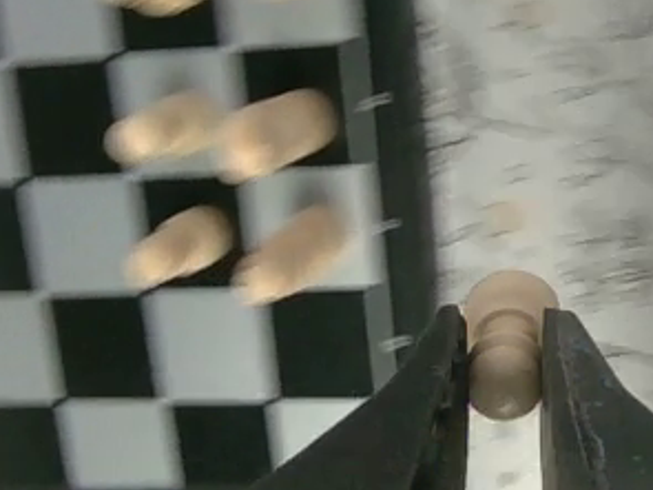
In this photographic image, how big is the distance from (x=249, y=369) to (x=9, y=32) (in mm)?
108

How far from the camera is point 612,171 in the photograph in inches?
9.53

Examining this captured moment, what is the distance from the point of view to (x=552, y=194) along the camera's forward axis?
0.816ft

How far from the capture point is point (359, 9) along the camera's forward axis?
23.6cm

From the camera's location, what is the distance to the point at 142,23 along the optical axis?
0.255 metres

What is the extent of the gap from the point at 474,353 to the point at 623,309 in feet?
0.399

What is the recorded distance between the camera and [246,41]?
0.247 metres

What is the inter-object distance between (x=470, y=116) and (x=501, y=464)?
10.0cm

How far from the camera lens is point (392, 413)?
0.098 metres

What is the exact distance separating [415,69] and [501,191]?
0.041 metres

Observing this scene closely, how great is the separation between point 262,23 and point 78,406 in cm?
12.2

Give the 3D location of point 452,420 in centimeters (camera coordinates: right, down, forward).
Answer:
(1.4, 1.8, 10.1)

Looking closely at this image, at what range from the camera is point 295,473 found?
0.085m

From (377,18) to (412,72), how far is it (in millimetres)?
15

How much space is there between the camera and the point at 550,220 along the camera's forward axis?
0.823ft

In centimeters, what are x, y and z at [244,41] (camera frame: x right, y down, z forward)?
(-1.9, -5.1, 24.8)

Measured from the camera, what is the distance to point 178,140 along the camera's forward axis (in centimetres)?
24.5

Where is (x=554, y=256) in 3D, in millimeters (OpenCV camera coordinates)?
(62, 3, 253)
